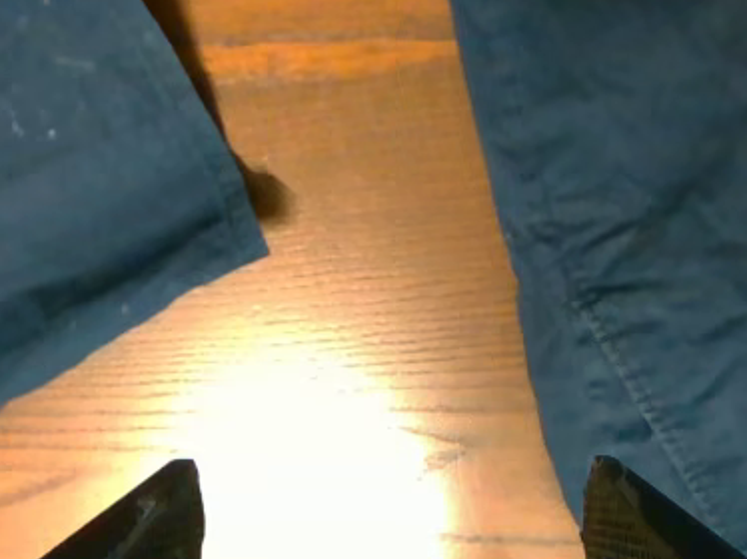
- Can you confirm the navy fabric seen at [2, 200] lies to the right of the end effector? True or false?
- False.
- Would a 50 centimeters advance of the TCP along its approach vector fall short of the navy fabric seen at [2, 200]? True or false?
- False.
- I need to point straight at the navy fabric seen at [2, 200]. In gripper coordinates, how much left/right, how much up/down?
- Left 18.7 centimeters, then down 2.5 centimeters.
